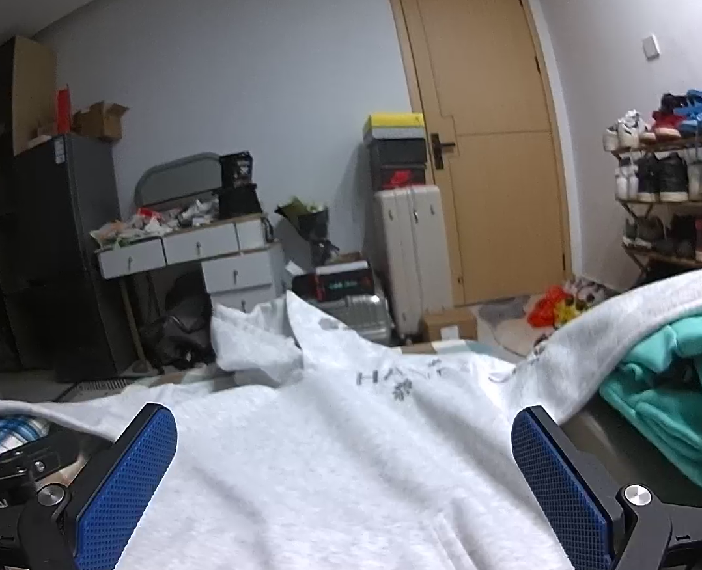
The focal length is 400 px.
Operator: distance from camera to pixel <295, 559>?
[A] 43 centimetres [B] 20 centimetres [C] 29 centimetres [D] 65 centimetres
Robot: C
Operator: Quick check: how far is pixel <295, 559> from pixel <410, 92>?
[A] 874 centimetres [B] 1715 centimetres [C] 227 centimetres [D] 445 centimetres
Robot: C
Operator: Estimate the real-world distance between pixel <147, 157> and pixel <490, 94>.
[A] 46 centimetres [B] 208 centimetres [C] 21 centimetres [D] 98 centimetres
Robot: B
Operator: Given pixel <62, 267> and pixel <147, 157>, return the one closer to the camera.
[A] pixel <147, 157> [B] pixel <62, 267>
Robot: B
